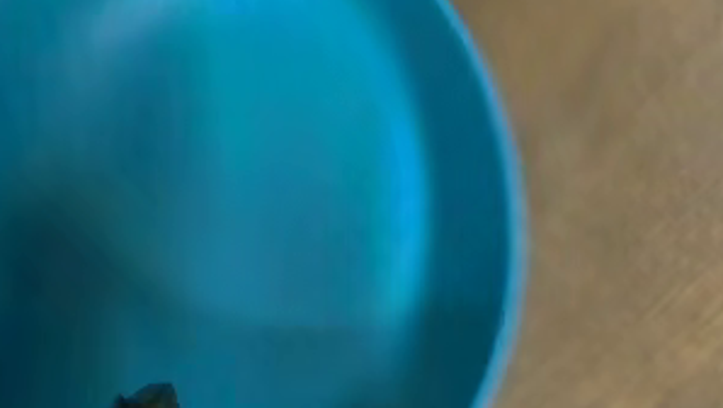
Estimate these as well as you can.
Q1. Depth to the spot at pixel (435, 44), please.
A: 9 inches B: 15 inches C: 25 inches D: 6 inches
A1. A

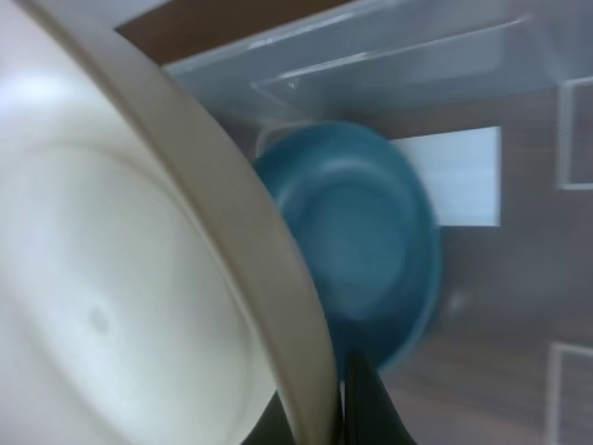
Q2. Depth to the spot at pixel (517, 342), please.
A: 1 inch B: 5 inches C: 2 inches D: 11 inches
A2. D

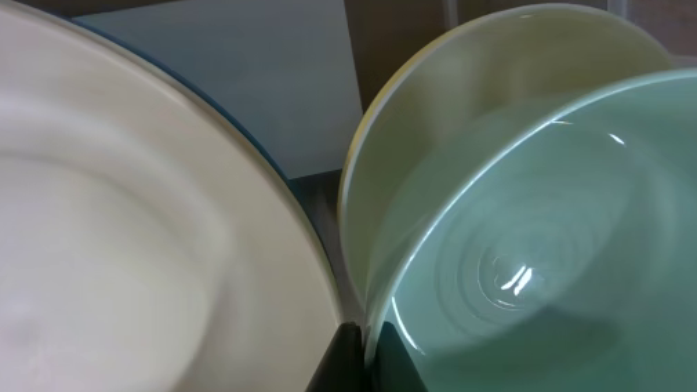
Q3. Depth to the spot at pixel (80, 127), please.
A: 3 inches B: 1 inch C: 5 inches
A3. C

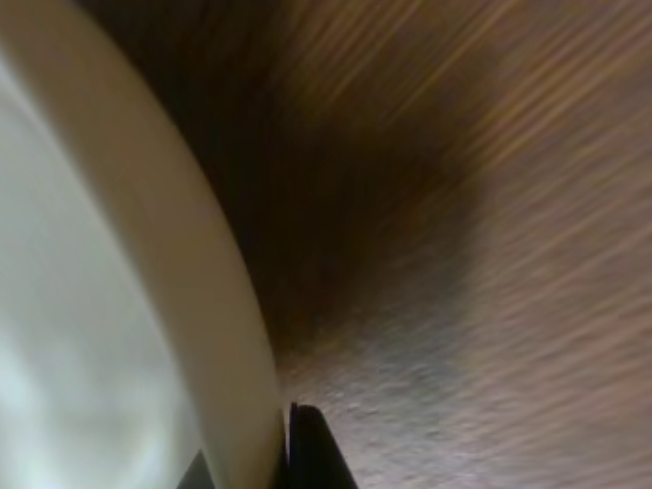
Q4. Depth to the spot at pixel (339, 299), please. No need to be exact.
A4. 5 inches

